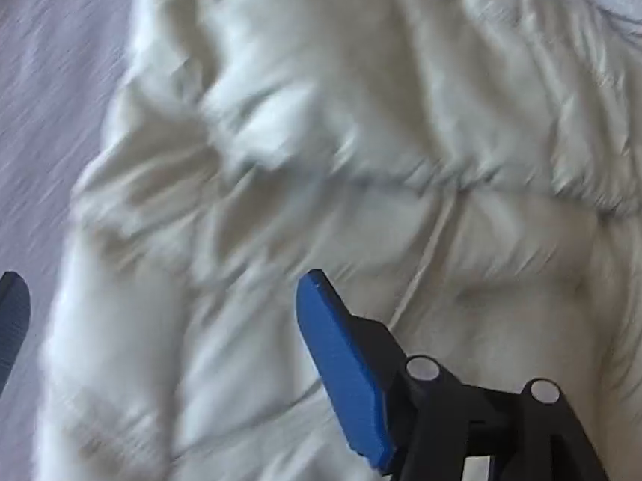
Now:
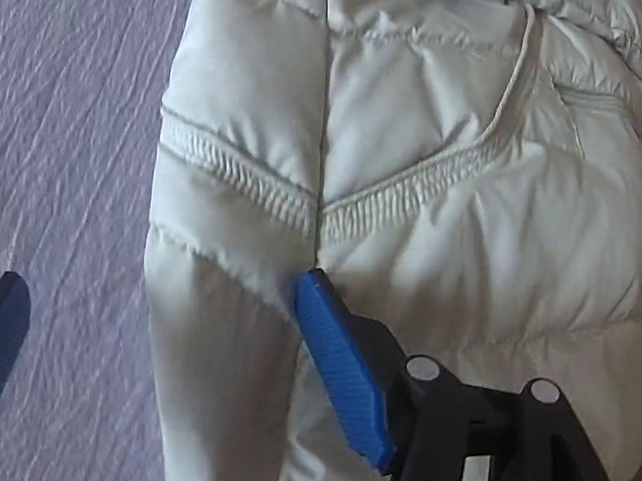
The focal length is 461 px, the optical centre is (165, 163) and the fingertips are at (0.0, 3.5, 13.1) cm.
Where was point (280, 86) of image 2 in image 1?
[133, 356]
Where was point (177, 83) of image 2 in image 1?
[48, 344]
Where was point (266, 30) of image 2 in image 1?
[127, 292]
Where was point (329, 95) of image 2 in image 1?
[181, 363]
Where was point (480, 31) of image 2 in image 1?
[373, 252]
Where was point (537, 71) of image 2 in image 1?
[440, 283]
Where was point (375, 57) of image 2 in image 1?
[241, 309]
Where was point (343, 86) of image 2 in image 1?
[199, 348]
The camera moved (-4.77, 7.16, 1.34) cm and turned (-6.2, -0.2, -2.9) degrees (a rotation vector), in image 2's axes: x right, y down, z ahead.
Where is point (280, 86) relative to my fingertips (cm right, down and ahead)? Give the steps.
Match in image 1: (133, 356)
Lens distortion: small
With the camera's turn undone = (133, 356) rotated by (6.2, 0.2, 2.9) degrees = (128, 298)
Shift in y = 298 - 86 = 212 px
Pixels from centre = 298 - 163 = 135 px
Depth = (focal length * move down - pixels from centre * move ahead) / shift = (461 * 7.16 - 135 * 1.34) / 212 = (3300.76 - 180.9) / 212 = 3119.86 / 212 = 14.7 cm
Right of the camera ≈ 3.8 cm
Down from the camera ≈ -2.6 cm
Offset = (right, down, depth) - fingertips = (3.8, -2.6, 14.7) - (0.0, 3.5, 13.1) = (3.8, -6.1, 1.6) cm
Is that point where the fingertips would close? no
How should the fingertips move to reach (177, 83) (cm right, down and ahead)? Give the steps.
Match in image 1: (48, 344)
Lens distortion: significant, but it mostly cancels in the depth
With the camera's turn undone = (48, 344) rotated by (6.2, 0.2, 2.9) degrees = (46, 283)
Shift in y = 283 - 83 = 200 px
Pixels from centre = 283 - 163 = 120 px
Depth = (focal length * move down - pixels from centre * move ahead) / shift = (461 * 7.16 - 120 * 1.34) / 200 = (3300.76 - 160.8) / 200 = 3139.96 / 200 = 15.7 cm
Right of the camera = (x - centre x) * depth / focal length = (177 - 165) * 15.7 / 461 = 0.4 cm
Down from the camera = (y - centre y) * depth / focal length = (83 - 163) * 15.7 / 461 = -2.7 cm
Offset = (right, down, depth) - fingertips = (0.4, -2.7, 15.7) - (0.0, 3.5, 13.1) = (0.4, -6.2, 2.6) cm
Is that point where the fingertips would close? no
